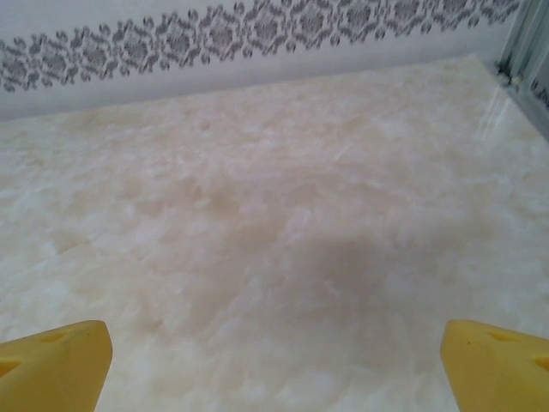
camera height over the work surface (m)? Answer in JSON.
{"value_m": 0.255}
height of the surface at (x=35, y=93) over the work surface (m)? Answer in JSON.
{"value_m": 0.029}
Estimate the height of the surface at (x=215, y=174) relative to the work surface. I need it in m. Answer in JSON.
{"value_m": 0.000}
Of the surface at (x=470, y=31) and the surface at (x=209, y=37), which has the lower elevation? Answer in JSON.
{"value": "surface at (x=470, y=31)"}
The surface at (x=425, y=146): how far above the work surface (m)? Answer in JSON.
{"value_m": 0.000}
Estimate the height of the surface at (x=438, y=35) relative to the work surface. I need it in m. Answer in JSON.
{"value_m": 0.030}
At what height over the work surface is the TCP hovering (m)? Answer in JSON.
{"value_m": 0.161}
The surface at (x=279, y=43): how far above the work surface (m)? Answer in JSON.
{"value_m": 0.047}
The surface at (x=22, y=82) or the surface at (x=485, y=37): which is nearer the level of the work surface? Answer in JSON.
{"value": "surface at (x=485, y=37)"}
